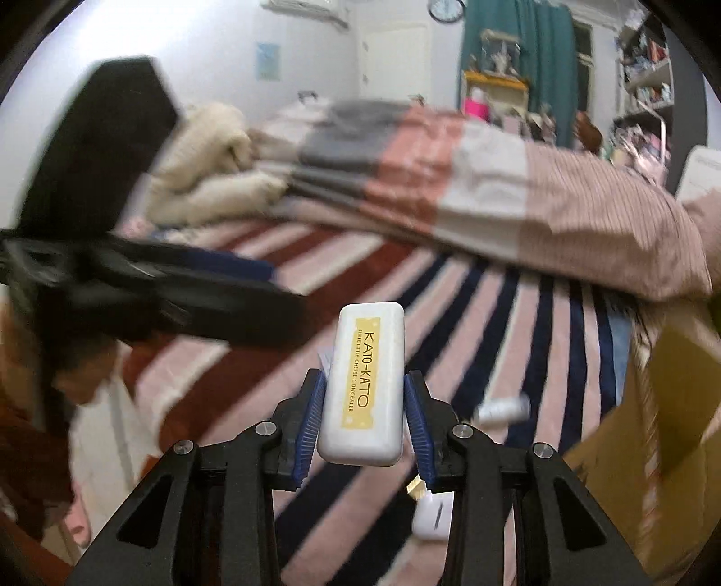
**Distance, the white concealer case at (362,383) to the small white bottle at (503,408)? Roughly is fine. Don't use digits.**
Two hundred four millimetres

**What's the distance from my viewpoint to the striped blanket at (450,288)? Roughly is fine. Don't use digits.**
Four hundred twenty-nine millimetres

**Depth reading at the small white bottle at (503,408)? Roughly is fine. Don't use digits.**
Two hundred forty-one millimetres

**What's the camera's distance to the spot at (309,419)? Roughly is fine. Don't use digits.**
Ninety millimetres

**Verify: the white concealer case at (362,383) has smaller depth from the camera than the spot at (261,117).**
Yes

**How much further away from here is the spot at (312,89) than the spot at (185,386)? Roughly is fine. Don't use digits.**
One thousand nine hundred fifty-five millimetres

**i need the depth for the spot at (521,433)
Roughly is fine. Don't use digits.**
Two hundred twenty-nine millimetres

